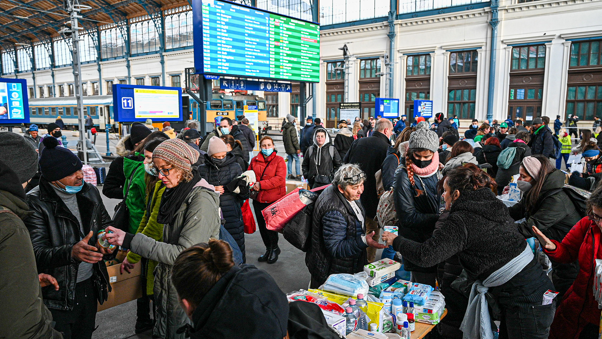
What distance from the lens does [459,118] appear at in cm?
2413

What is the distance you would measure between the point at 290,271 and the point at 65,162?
335 cm

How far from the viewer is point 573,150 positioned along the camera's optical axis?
7513 mm

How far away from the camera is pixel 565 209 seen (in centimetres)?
324

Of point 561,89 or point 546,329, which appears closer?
point 546,329

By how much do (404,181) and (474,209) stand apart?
1083mm

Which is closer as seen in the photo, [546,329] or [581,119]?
[546,329]

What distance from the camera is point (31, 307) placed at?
5.11 feet

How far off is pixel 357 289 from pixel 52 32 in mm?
50818

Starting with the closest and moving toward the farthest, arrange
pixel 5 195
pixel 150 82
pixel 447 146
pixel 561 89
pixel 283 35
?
pixel 5 195, pixel 447 146, pixel 283 35, pixel 561 89, pixel 150 82

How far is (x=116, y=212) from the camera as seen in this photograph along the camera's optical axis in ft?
12.1

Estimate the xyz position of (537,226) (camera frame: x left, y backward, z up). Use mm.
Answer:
(-1969, -3196, -473)

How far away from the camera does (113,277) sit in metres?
2.90

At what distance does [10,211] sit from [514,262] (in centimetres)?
261

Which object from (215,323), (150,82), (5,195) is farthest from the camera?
(150,82)

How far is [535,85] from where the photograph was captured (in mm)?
21584

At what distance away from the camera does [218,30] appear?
11456 millimetres

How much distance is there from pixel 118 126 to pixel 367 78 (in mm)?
17322

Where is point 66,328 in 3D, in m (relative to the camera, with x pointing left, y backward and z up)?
(1.45, -2.39, -0.98)

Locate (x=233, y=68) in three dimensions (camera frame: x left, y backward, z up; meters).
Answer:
(2.07, -11.94, 3.11)

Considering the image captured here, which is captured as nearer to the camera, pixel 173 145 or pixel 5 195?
pixel 5 195

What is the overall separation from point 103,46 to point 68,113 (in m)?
14.8

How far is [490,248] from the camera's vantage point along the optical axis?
2347mm
